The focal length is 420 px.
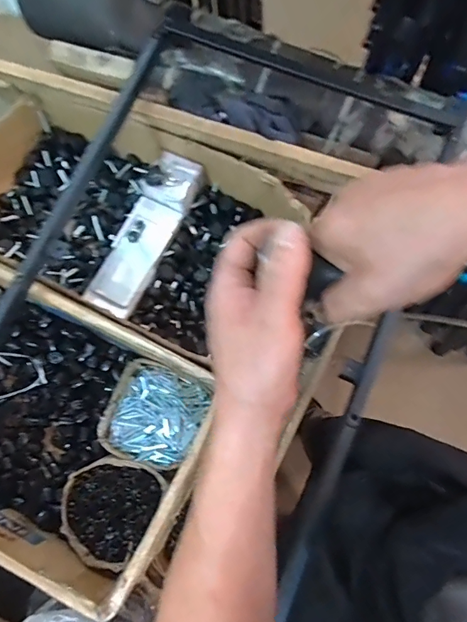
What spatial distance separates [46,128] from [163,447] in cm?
63.1

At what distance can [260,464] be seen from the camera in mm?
296

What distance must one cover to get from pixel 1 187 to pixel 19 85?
0.177 metres

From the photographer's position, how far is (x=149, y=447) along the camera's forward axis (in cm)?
64.1

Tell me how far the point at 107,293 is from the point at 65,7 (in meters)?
0.500

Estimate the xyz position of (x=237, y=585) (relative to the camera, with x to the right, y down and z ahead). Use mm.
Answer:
(3, 195, 280)

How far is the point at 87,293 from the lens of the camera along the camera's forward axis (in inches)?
28.34

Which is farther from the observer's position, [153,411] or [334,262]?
[153,411]

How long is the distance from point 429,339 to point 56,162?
1.272 m

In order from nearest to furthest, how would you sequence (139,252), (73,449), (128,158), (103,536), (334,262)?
1. (334,262)
2. (103,536)
3. (73,449)
4. (139,252)
5. (128,158)

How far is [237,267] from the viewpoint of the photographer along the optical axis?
0.315m

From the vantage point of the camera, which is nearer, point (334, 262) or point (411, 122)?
point (334, 262)

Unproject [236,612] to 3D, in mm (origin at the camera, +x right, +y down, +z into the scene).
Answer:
(2, 211, 274)

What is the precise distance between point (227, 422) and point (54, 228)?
449mm

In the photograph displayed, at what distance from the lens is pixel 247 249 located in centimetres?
32.1

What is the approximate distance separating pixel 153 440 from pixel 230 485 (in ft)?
1.297

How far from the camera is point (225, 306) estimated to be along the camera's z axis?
0.993 ft

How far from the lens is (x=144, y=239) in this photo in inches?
29.76

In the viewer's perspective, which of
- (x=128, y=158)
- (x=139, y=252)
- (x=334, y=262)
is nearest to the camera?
(x=334, y=262)

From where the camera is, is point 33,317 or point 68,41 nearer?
point 33,317

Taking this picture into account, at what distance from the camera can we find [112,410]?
66.3 centimetres

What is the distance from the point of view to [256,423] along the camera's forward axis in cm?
29.1

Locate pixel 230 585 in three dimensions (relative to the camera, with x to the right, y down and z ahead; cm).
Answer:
(-0.2, 19.4, 27.8)
